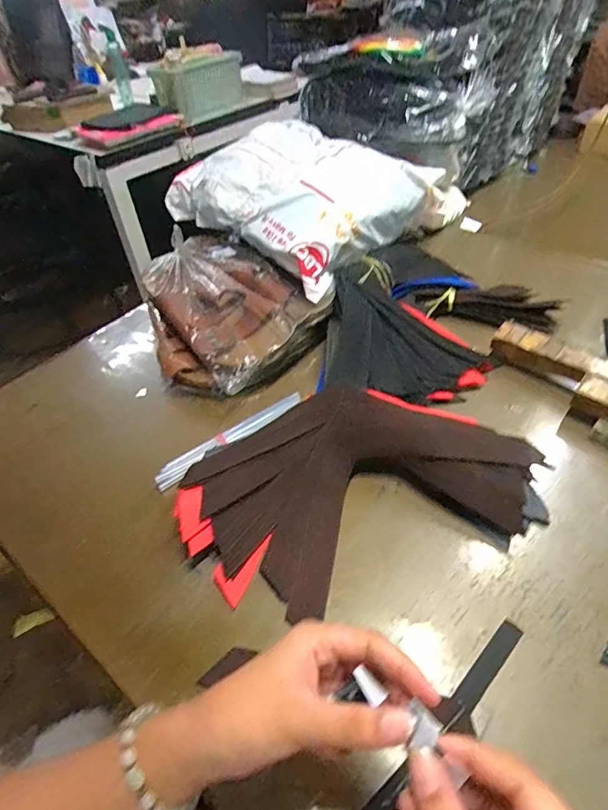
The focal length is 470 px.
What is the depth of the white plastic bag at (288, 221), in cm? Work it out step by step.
Edge pixels: (166, 207), (442, 170)
Real size ≈ 42.3 cm
Apparent size = √((442 − 166)² + (207 − 170)²) = 278 px
Depth = focal length × real size / apparent size = 470 × 42.3 / 278 = 71.5 cm
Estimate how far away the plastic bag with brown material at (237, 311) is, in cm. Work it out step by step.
Edge pixels: (151, 262), (306, 354)
Real size ≈ 24.9 cm
Apparent size = √((306 − 151)² + (354 − 262)²) = 180 px
Depth = focal length × real size / apparent size = 470 × 24.9 / 180 = 65.0 cm
